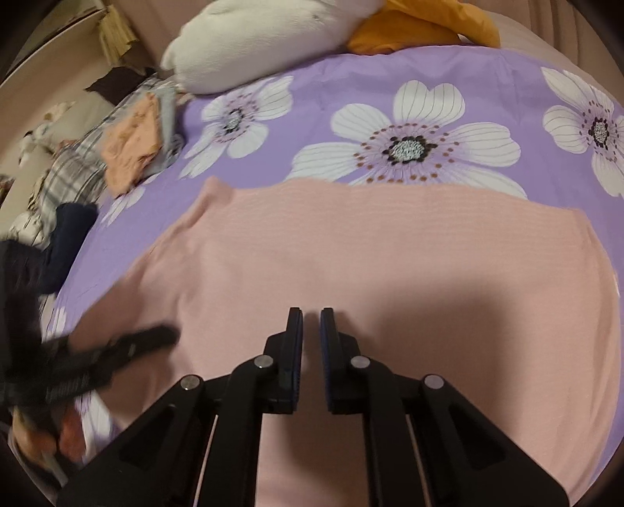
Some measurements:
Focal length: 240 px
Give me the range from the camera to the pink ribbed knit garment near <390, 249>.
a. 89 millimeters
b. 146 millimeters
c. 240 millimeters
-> b.
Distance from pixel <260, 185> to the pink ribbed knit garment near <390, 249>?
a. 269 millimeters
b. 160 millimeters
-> b.
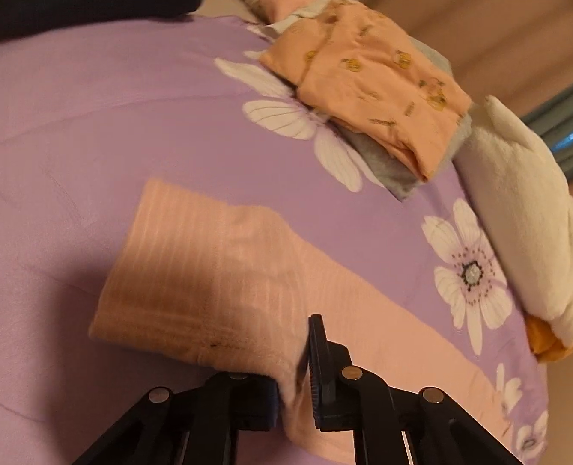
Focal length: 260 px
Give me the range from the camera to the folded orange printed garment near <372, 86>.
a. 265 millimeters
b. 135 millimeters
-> a.
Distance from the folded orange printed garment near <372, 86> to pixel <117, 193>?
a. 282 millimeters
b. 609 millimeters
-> a.
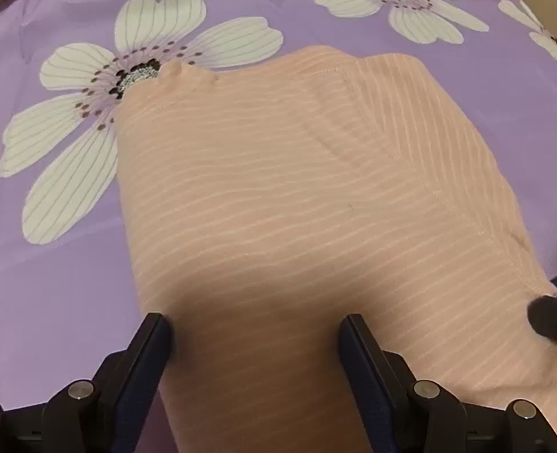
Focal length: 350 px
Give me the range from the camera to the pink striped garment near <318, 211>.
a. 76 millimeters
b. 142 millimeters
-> b.
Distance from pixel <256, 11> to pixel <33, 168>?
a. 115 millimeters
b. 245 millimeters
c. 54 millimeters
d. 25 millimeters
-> b.
